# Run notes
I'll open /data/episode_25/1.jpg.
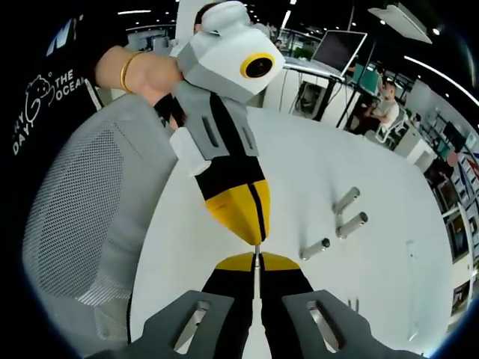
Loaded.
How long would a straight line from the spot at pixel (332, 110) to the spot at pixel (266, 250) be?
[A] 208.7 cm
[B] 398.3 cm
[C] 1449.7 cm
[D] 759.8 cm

A

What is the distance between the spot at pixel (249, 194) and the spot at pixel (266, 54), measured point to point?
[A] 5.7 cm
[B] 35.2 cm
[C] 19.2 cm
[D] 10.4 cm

D

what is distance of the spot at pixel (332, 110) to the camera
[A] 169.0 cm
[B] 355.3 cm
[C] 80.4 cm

A

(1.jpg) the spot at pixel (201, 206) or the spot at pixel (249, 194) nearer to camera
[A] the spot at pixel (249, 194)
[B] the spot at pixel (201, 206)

A

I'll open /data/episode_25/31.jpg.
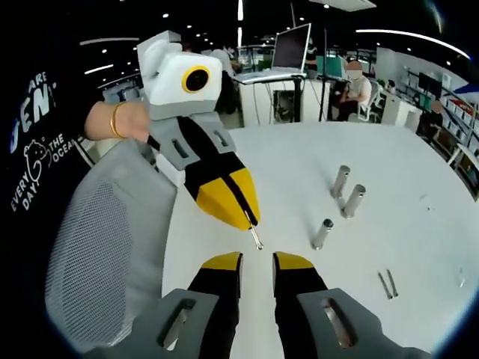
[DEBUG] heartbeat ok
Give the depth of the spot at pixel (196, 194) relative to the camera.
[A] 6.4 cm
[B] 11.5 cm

B

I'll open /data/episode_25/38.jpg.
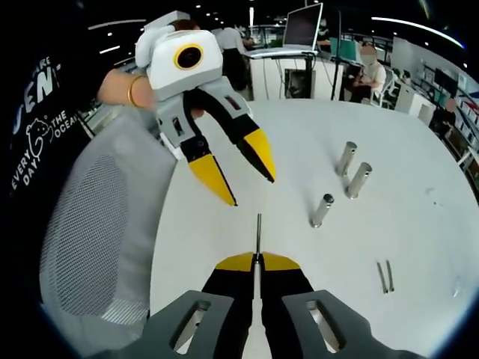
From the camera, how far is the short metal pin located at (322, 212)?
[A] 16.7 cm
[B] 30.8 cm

A

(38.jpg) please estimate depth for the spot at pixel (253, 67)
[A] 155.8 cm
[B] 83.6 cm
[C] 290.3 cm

A

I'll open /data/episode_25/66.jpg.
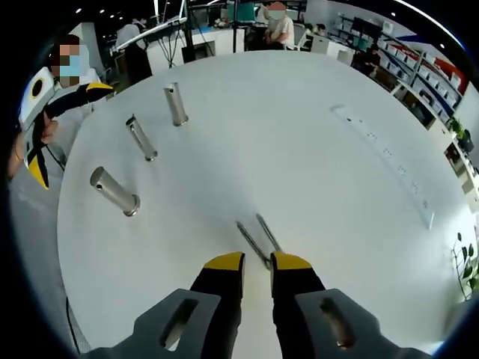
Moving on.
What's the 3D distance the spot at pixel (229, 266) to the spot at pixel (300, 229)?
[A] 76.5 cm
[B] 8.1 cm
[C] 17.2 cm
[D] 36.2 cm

B

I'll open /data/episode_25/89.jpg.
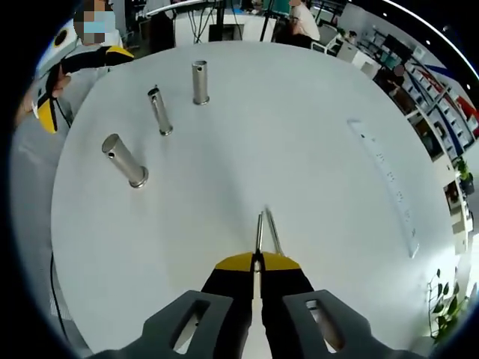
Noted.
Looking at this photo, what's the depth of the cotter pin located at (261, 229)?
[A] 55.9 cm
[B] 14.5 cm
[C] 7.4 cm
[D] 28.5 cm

B

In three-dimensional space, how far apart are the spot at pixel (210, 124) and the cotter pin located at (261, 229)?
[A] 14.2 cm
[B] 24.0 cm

A

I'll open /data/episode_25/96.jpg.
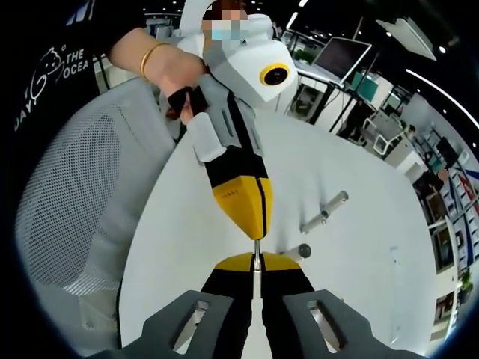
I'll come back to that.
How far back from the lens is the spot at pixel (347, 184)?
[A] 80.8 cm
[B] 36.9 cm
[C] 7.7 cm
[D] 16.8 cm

B

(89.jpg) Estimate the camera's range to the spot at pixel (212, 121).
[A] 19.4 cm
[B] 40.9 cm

A

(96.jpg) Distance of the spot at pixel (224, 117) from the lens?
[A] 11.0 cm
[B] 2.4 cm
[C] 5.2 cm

A

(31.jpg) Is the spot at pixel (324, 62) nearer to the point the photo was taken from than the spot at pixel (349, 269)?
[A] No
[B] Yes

A

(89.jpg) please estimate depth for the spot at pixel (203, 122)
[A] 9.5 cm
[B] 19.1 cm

B

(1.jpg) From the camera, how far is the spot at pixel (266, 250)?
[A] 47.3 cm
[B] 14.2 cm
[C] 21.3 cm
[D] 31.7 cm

C

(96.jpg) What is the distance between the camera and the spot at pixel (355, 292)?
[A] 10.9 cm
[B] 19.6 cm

B

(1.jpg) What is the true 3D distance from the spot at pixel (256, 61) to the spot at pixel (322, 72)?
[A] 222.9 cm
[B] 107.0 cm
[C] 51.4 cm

C

